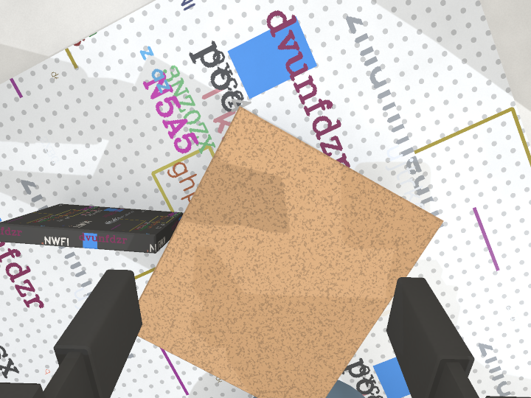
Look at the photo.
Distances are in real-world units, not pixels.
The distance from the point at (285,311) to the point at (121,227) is 9.9 cm.
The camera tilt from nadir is 10°.
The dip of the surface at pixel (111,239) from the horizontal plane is 0°.
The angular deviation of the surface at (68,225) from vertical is 1°.
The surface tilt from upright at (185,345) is 90°.
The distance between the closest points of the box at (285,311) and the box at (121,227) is 0.6 cm.
